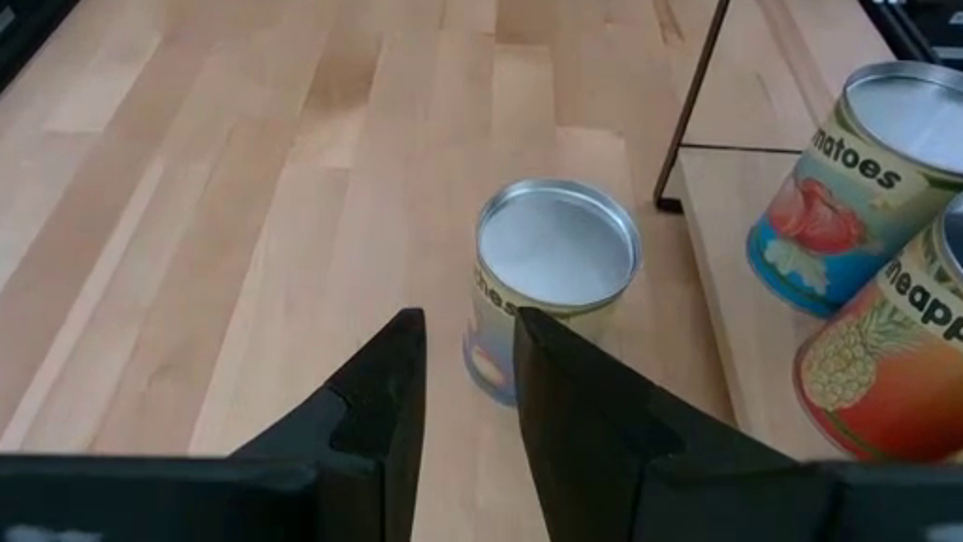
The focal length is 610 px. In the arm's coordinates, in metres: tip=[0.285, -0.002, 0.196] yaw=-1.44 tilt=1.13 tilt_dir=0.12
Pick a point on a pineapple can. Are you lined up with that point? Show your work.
Pineapple can: pixel (899, 371)
Going straight down, the gripper lands: below the picture
Gap right in the picture ≈ 0.163 m
Gap up in the picture ≈ 0.048 m
Picture right, in the arm's axes = (cos(yaw), sin(yaw)) = (cos(-1.44), sin(-1.44)) = (0.130, -0.991)
Picture up, in the arm's axes = (-sin(yaw), cos(yaw)) = (0.991, 0.130)
Move = gap right × picture right + gap up × picture up = 0.163 × (0.130, -0.991) + 0.048 × (0.991, 0.130) = (0.069, -0.155) m
New position = tip + move = (0.285, -0.002) + (0.069, -0.155) = (0.354, -0.157) m
Length of the move = √(0.069² + (-0.155)²) = 0.170 m
Lined up (within 0.02 m)? 0.170 ≥ 0.02, so no
